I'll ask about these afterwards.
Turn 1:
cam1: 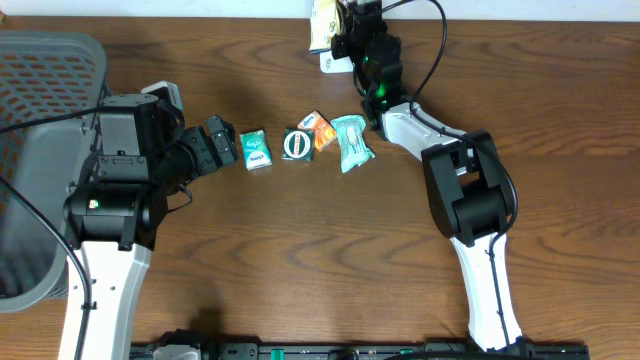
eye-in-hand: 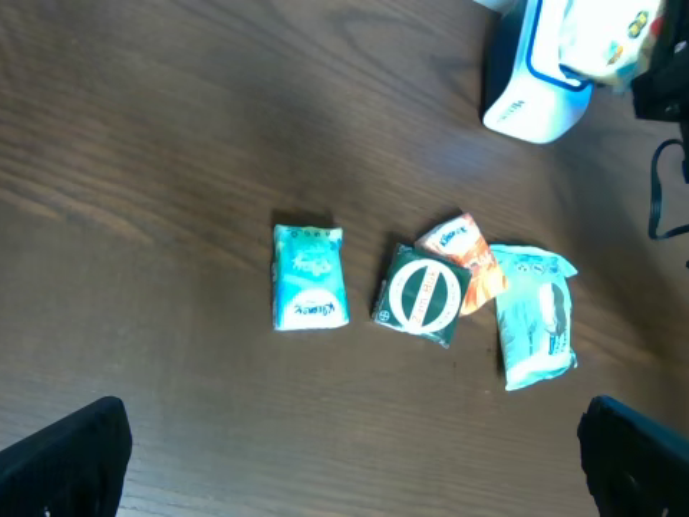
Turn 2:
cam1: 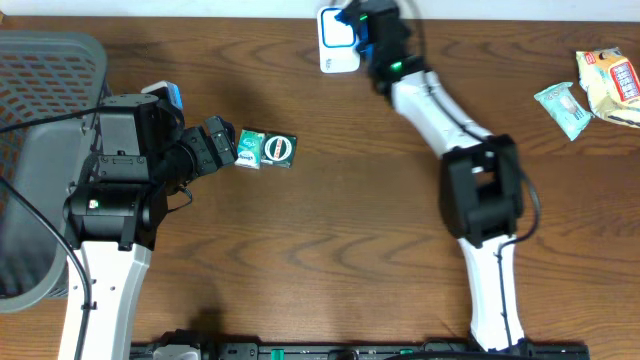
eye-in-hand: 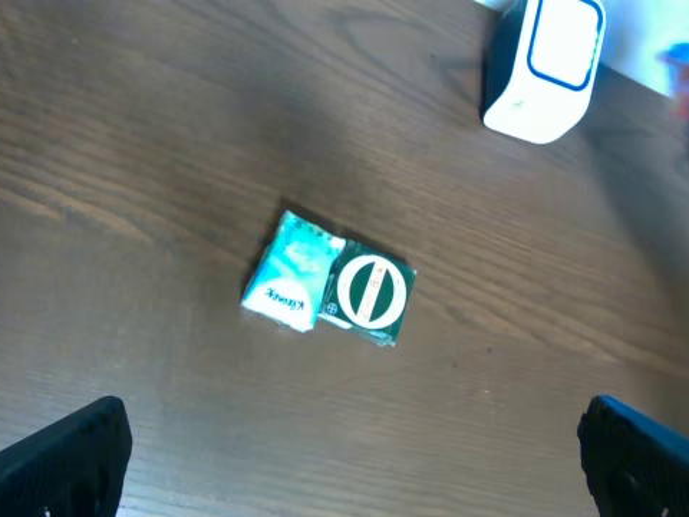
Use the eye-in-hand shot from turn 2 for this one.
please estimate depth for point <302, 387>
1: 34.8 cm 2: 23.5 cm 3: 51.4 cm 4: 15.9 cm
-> 1
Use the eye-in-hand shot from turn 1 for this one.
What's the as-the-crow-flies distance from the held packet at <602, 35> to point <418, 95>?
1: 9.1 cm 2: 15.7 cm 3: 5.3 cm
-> 2
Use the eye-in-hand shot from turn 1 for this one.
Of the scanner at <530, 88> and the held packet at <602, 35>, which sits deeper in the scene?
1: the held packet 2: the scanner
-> 2
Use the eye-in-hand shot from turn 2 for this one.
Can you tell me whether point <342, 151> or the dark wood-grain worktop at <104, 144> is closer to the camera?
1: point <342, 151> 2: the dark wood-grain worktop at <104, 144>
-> 2
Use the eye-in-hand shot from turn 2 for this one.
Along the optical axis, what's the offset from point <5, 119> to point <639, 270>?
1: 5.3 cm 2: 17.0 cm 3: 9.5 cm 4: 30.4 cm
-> 2
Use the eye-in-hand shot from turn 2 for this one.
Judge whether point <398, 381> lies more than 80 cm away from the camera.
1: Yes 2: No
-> 2
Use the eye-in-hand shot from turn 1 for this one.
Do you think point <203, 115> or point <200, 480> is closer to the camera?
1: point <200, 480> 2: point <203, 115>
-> 1
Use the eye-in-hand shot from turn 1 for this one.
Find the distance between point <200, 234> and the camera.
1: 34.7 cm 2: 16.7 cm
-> 1
